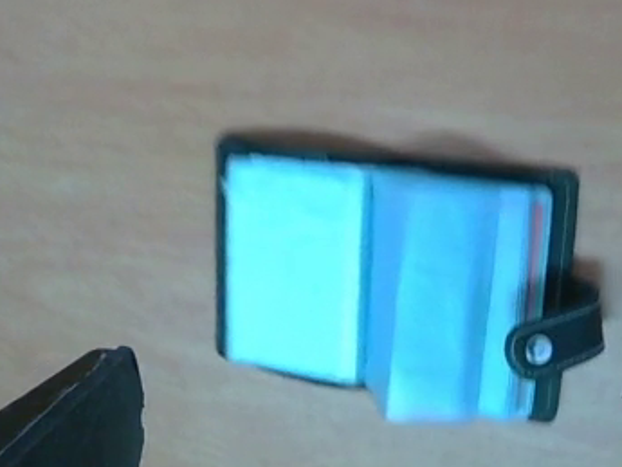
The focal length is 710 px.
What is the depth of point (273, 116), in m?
0.31
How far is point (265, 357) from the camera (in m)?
0.31
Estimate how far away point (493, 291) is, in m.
0.27
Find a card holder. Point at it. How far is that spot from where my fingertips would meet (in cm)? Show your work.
Where the fingertips would meet: at (383, 386), depth ≈ 9.5 cm
Card holder: at (406, 276), depth ≈ 28.0 cm
Ahead = object depth - fingertip depth = 28.0 - 9.5 = 18.5 cm
Right of the fingertips ≈ 1.0 cm
Down from the fingertips ≈ 2.2 cm
Straight-line distance = √(ahead² + right² + down²) = √(18.5² + 1.0² + 2.2²) = 18.7 cm
